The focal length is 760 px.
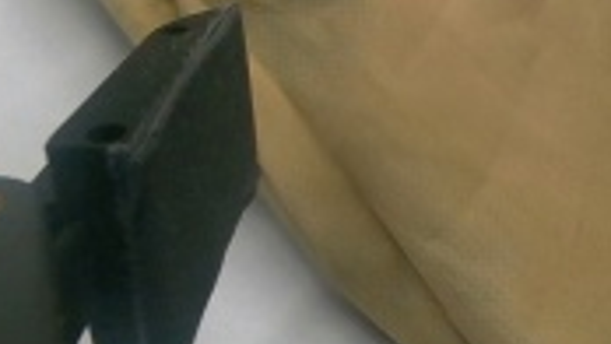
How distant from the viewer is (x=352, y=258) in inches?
6.07

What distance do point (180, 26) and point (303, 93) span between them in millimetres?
52

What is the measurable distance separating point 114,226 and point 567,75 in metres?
0.13

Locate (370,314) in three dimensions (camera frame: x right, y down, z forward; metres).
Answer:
(0.014, 0.029, 0.159)

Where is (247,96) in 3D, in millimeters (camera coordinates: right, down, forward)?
(-8, -11, 115)

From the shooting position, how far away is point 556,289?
145mm

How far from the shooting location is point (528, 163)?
0.507ft

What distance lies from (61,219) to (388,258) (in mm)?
83

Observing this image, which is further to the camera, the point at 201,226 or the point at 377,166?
the point at 377,166

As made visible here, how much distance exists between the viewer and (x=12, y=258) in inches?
2.87

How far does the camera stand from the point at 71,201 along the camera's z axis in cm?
8.0

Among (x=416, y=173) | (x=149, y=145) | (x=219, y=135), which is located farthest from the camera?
(x=416, y=173)

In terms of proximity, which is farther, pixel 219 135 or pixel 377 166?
pixel 377 166

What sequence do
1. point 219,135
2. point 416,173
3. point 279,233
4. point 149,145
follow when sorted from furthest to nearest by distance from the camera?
point 279,233 → point 416,173 → point 219,135 → point 149,145

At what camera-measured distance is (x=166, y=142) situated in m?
0.09

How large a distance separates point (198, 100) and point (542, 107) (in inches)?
3.85

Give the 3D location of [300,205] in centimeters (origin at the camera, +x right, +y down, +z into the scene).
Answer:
(-0.1, 0.7, 15.7)

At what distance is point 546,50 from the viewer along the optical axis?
0.18 meters

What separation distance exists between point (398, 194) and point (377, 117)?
1.6 centimetres

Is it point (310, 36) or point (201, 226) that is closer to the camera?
point (201, 226)

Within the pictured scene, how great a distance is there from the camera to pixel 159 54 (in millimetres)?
97

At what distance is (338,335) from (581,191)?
0.06 metres

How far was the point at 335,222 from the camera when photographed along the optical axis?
6.08 inches
